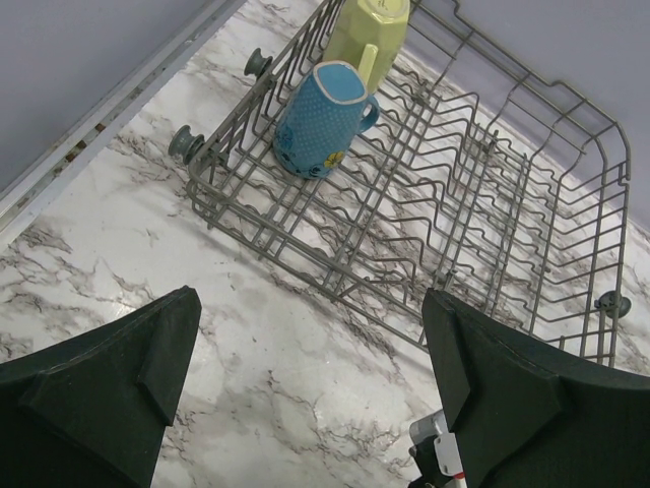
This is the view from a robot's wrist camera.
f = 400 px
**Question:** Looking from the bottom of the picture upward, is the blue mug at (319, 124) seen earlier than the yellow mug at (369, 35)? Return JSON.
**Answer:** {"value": "yes"}

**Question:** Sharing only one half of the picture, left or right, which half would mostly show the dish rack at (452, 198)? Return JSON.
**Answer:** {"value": "right"}

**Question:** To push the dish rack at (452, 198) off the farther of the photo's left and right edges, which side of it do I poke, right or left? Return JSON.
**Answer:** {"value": "right"}

